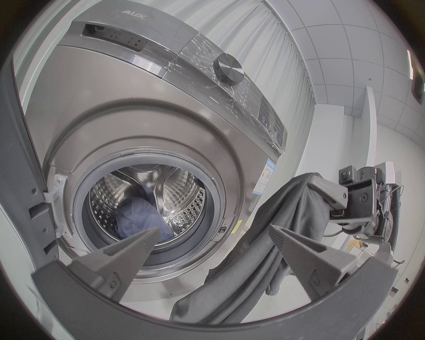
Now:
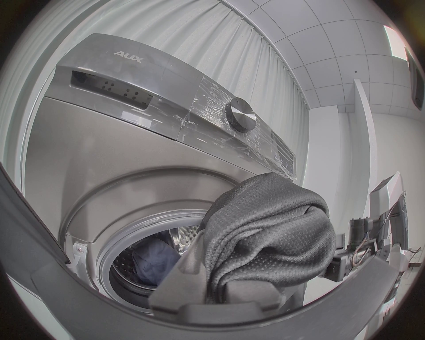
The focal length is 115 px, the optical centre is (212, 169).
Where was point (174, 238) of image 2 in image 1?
[159, 200]
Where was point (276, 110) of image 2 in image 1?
[281, 96]
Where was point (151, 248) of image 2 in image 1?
[134, 206]
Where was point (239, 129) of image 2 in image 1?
[225, 80]
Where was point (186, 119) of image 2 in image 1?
[173, 62]
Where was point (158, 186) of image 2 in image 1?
[140, 118]
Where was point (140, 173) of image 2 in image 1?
[125, 103]
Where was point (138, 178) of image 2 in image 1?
[123, 109]
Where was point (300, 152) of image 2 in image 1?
[299, 143]
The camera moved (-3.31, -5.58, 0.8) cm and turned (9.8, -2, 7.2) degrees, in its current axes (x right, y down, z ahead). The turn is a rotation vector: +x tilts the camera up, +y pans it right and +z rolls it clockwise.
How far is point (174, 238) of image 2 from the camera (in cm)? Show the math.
Same point in image 1: (159, 200)
Lens distortion: too large to triangulate
Estimated depth ≈ 44.5 cm
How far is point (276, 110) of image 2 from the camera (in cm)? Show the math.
Same point in image 1: (281, 96)
Lens distortion: too large to triangulate
Estimated depth ≈ 124.6 cm
